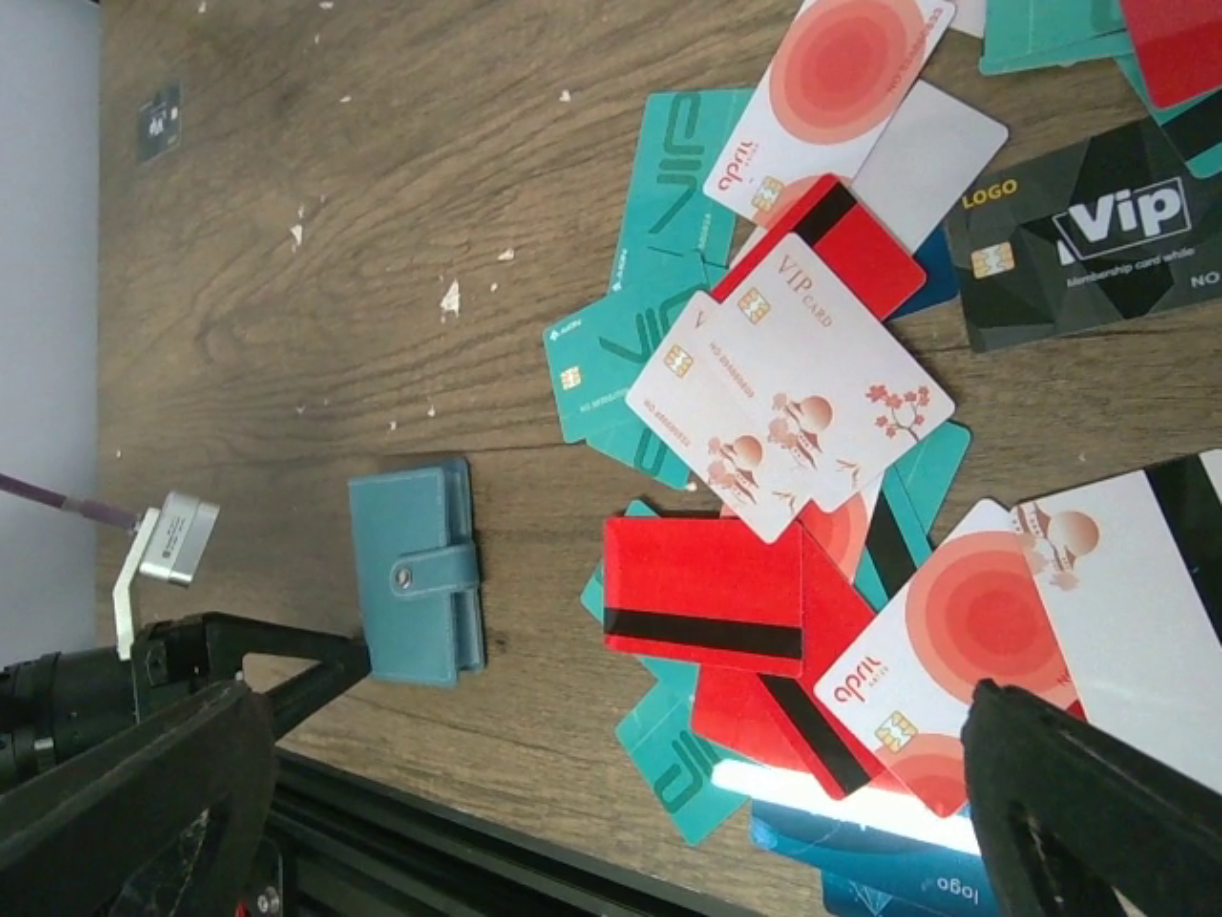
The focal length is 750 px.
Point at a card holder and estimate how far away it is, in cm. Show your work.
Position in the image: (413, 533)
Opposite edges: (407, 471), (428, 682)
Apparent span = sqrt((428 - 407)**2 + (682 - 471)**2) = 212 px
Real span ~ 10.2 cm
Depth = focal length * real span / apparent span = 750 * 10.2 / 212 = 36.1 cm
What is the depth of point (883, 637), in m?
0.240
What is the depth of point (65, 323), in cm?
72.1
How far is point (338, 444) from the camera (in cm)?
43.9
